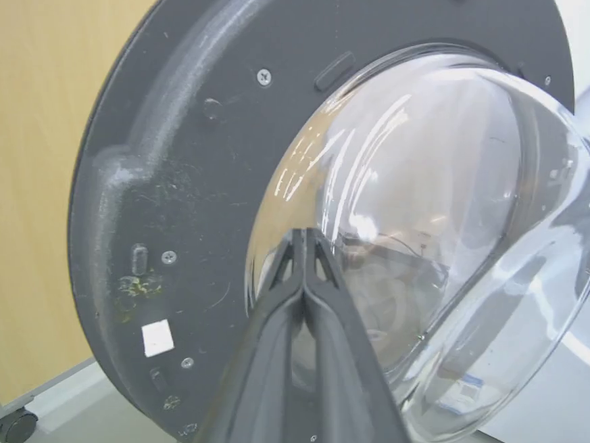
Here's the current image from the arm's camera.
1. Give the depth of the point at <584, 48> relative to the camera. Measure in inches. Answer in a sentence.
In camera coordinates, the point at <584, 48> has a depth of 13.0 in.
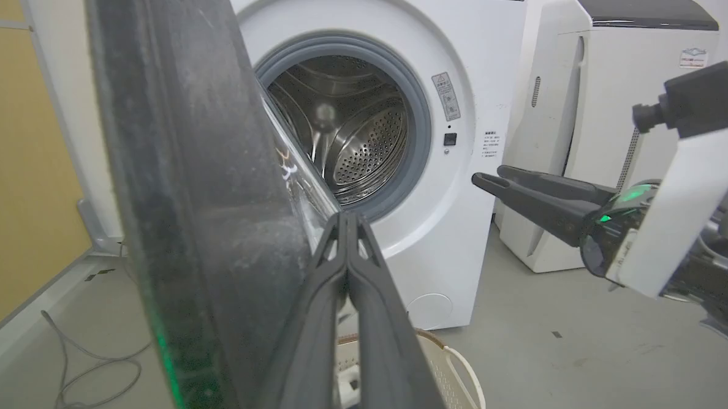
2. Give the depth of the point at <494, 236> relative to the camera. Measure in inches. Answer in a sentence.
In camera coordinates, the point at <494, 236> has a depth of 44.9 in.
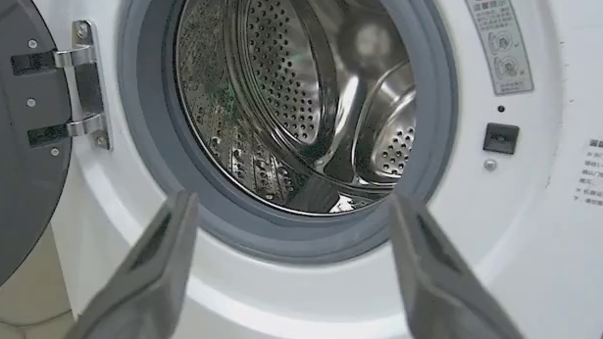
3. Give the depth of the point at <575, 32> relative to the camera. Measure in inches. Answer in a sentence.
In camera coordinates, the point at <575, 32> has a depth of 11.9 in.
